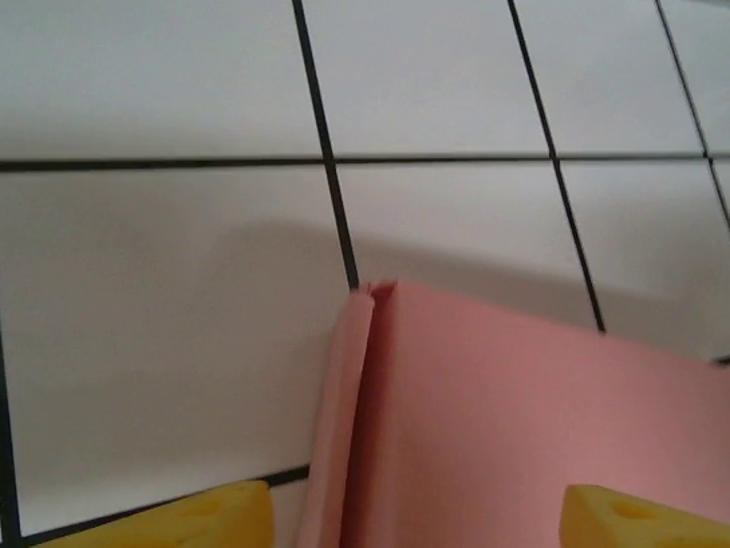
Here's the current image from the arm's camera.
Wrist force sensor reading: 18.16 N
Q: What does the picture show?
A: A pink object with a folded edge lies on white tiles with dark grout lines, with yellow gripper tips at the bottom of the view.
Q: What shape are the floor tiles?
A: The tiles are four-sided, like squares or rectangles.
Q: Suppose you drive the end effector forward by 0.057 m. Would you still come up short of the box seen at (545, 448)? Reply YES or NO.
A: NO
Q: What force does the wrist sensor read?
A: 18.16 N
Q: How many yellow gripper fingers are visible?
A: Two.
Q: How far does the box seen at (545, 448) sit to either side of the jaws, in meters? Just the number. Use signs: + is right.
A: +0.034
